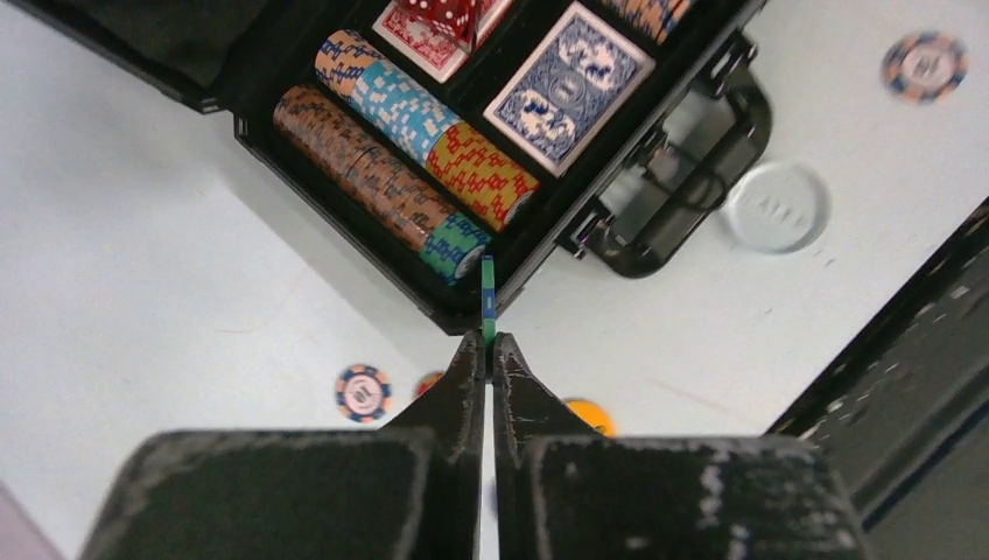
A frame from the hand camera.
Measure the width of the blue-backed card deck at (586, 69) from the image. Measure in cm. About 6.4cm, judging by the image.
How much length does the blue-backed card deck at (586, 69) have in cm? It measures roughly 9.0cm.
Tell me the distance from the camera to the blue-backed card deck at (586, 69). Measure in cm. Around 30.8cm.
